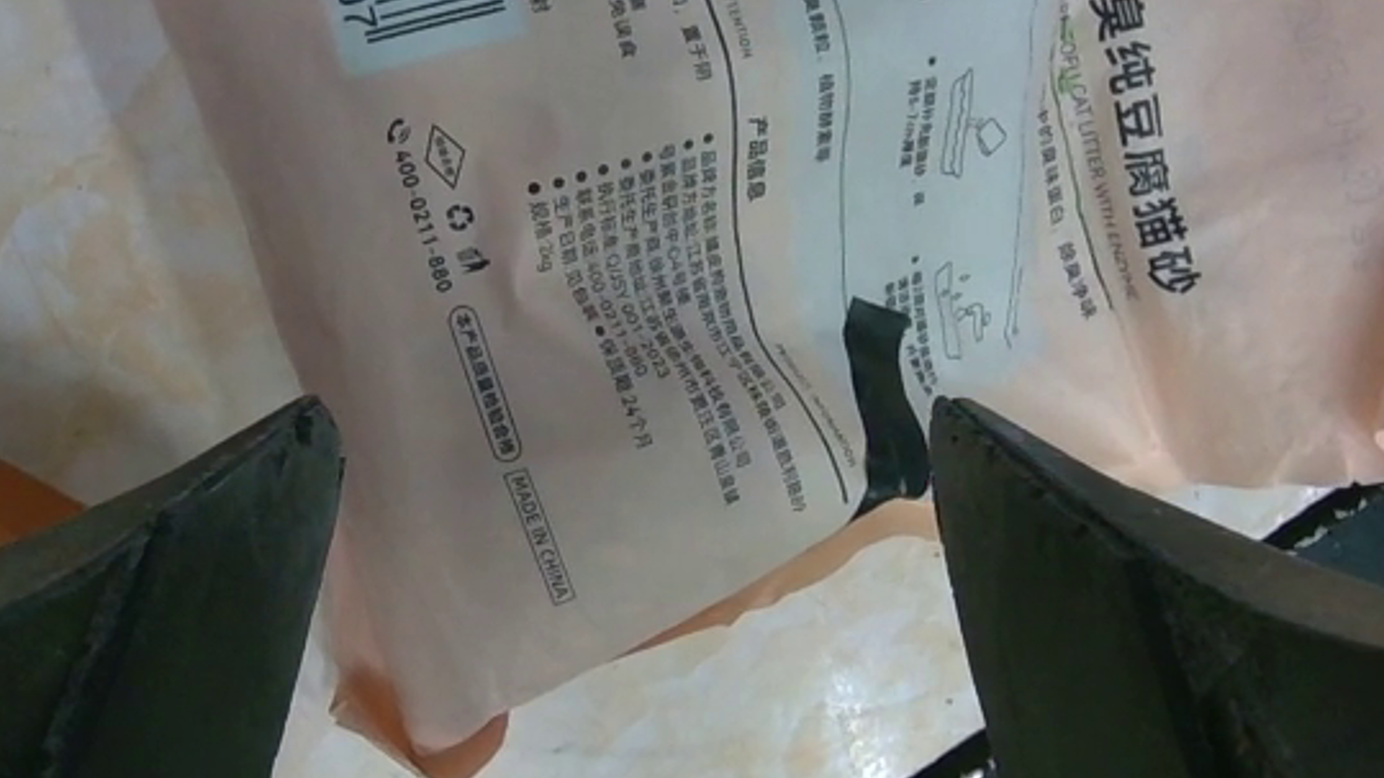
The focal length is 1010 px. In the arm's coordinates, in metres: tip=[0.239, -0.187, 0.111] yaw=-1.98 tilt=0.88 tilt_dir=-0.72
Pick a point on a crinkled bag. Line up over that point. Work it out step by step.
Crinkled bag: at (566, 139)
Spot straight below the gripper: (569, 394)
Gap right in the picture ≈ -0.002 m
Gap up in the picture ≈ 0.045 m
Picture right, in the arm's axes = (cos(yaw), sin(yaw)) = (cos(-1.98), sin(-1.98)) = (-0.398, -0.917)
Picture up, in the arm's axes = (-sin(yaw), cos(yaw)) = (0.917, -0.398)
Move = gap right × picture right + gap up × picture up = -0.002 × (-0.398, -0.917) + 0.045 × (0.917, -0.398) = (0.042, -0.016) m
New position = tip + move = (0.239, -0.187) + (0.042, -0.016) = (0.281, -0.203) m
Distance to move = √(0.042² + (-0.016)²) = 0.045 m
Lined up before the move (within 0.02 m)? 0.045 ≥ 0.02, so no
